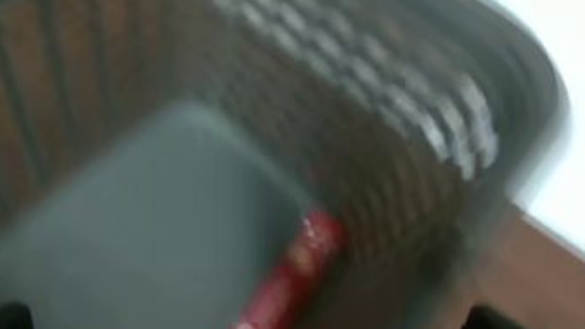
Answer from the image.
Figure out whether the surface at [462, 123] or the surface at [350, 120] is nearer the camera.
(1) the surface at [350, 120]
(2) the surface at [462, 123]

2

Give me the range from the camera to the surface at [539, 59].
(1) 68.3 centimeters
(2) 141.3 centimeters
(3) 33.1 centimeters

3

Report the depth value at the surface at [568, 191].
(1) 127.1 centimeters
(2) 59.0 centimeters
(3) 86.6 centimeters

2

